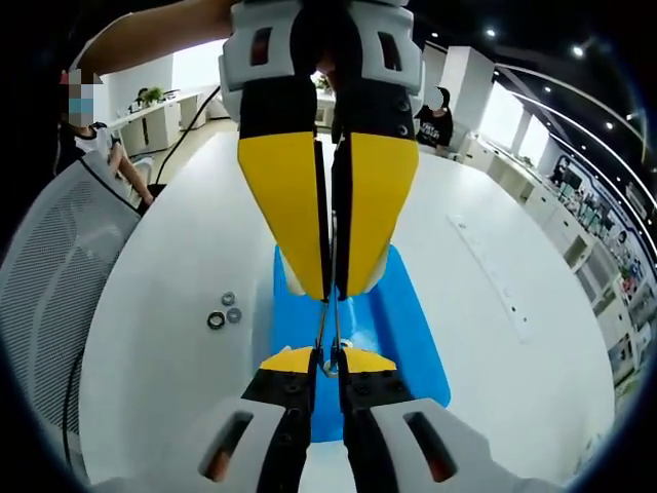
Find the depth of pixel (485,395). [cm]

~15.4cm

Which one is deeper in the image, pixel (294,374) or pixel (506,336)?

pixel (506,336)

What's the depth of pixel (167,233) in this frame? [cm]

~24.8cm

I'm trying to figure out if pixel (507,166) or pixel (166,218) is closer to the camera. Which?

pixel (166,218)

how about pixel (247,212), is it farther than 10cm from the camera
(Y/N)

Y

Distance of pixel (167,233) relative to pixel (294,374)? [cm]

~28.6cm

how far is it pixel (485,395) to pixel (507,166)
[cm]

~306.8cm

